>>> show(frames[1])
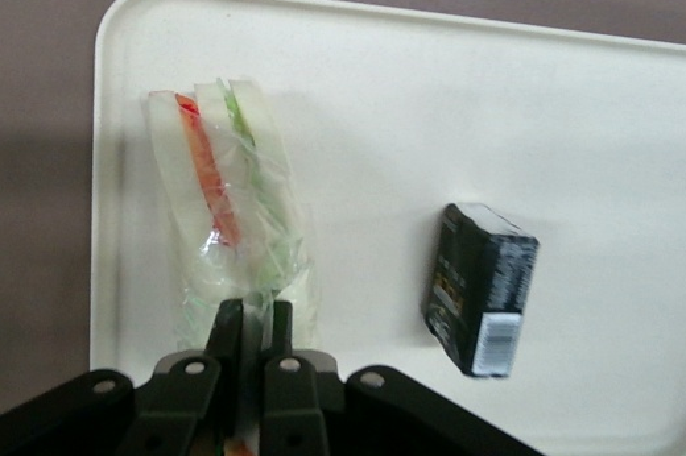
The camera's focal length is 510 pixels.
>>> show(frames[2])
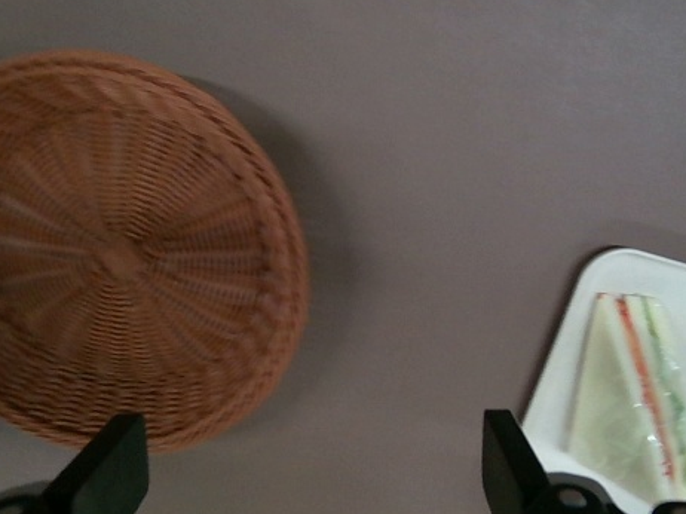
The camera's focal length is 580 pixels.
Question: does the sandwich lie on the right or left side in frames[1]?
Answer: Left.

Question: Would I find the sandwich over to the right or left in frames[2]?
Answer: Right.

